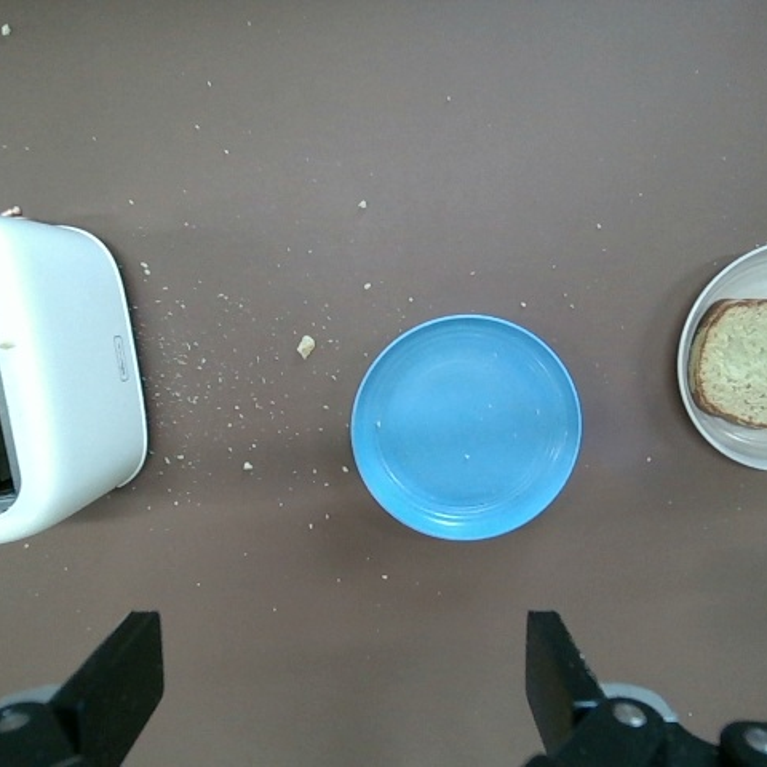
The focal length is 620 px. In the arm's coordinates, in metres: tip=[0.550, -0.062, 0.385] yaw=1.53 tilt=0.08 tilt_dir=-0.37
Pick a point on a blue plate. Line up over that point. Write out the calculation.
Blue plate: pixel (467, 422)
Spot straight below the gripper: (386, 388)
Offset right in the image ≈ 0.071 m
Offset up in the image ≈ -0.032 m
Image right, in the arm's axes = (cos(yaw), sin(yaw)) = (cos(1.53), sin(1.53)) = (0.041, 0.999)
Image up, in the arm's axes = (-sin(yaw), cos(yaw)) = (-0.999, 0.041)
Move = offset right · image right + offset up · image up = 0.071 · (0.041, 0.999) + (-0.032) · (-0.999, 0.041) = (0.035, 0.070) m
Goal = tip + move = (0.550, -0.062) + (0.035, 0.070) = (0.585, 0.008) m
Distance to move = √(0.035² + 0.070²) = 0.078 m
Lined up to begin with (within 0.02 m)? 0.078 ≥ 0.02, so no
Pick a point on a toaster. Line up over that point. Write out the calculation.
Toaster: pixel (13, 307)
Spot straight below the gripper: (386, 388)
Offset right in the image ≈ -0.228 m
Offset up in the image ≈ 0.080 m
Image right, in the arm's axes = (cos(yaw), sin(yaw)) = (cos(1.53), sin(1.53)) = (0.041, 0.999)
Image up, in the arm's axes = (-sin(yaw), cos(yaw)) = (-0.999, 0.041)
Move = offset right · image right + offset up · image up = -0.228 · (0.041, 0.999) + 0.080 · (-0.999, 0.041) = (-0.089, -0.224) m
Goal = tip + move = (0.550, -0.062) + (-0.089, -0.224) = (0.461, -0.286) m
Distance to move = √((-0.089)² + (-0.224)²) = 0.241 m
Lined up to begin with (within 0.02 m)? 0.241 ≥ 0.02, so no
